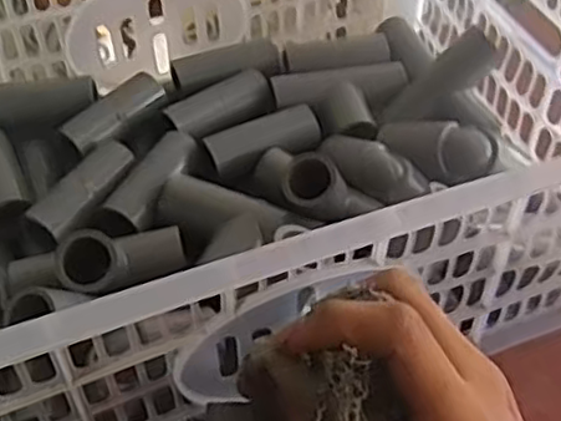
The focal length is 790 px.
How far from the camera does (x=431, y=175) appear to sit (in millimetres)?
436

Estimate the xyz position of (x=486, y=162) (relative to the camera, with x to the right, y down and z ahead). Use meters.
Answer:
(0.115, -0.027, 0.435)

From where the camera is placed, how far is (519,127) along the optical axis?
496mm

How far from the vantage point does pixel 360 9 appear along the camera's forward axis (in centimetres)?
47.4

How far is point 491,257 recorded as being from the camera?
38.4 cm

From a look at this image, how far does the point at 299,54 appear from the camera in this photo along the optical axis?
1.699 ft

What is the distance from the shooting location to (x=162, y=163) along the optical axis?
45.3cm

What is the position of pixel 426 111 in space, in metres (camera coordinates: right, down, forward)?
(0.089, -0.061, 0.477)

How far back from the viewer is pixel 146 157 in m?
0.454

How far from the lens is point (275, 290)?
1.087 ft

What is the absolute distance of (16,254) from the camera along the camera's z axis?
0.454 metres
